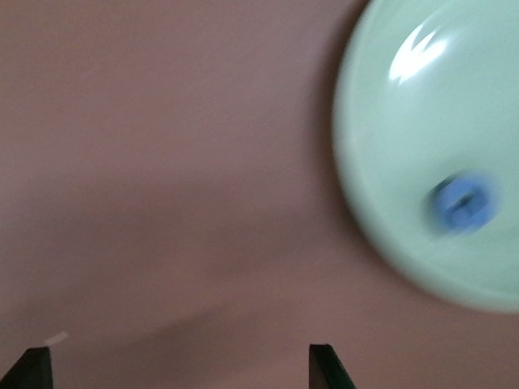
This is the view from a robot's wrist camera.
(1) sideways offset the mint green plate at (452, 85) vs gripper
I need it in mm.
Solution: 142 millimetres right, roughly.
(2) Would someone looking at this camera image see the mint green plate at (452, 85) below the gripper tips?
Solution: No.
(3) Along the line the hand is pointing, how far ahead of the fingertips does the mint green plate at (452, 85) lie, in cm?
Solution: That'd be 8.0 centimetres.
